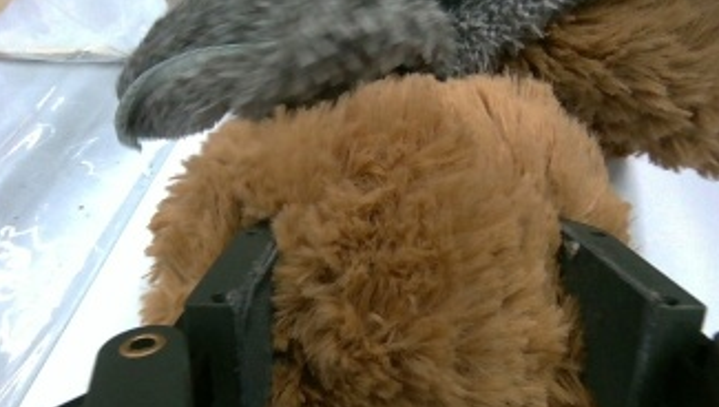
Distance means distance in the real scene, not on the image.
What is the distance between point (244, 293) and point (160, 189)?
20.2 centimetres

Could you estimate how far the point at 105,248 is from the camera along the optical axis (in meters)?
0.235

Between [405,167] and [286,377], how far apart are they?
4.3 centimetres

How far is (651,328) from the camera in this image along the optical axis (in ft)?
0.220

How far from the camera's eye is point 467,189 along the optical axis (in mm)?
87

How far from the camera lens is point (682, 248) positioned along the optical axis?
196 millimetres

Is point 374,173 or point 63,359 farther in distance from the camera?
point 63,359

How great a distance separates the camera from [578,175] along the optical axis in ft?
0.318

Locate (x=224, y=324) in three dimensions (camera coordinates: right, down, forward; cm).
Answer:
(-1.9, 1.7, 6.7)

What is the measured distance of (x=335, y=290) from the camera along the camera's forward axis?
8.2 cm

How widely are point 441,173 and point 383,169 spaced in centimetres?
1.1

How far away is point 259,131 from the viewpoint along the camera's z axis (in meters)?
0.108

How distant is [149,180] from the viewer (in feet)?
0.844

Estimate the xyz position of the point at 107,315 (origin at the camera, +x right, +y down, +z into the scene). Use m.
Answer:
(-0.111, 0.049, 0.213)

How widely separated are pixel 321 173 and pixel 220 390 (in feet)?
0.138

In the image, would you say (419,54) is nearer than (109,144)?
Yes

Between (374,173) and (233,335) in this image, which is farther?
(374,173)

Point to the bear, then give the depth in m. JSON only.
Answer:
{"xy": [417, 288], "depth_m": 0.081}
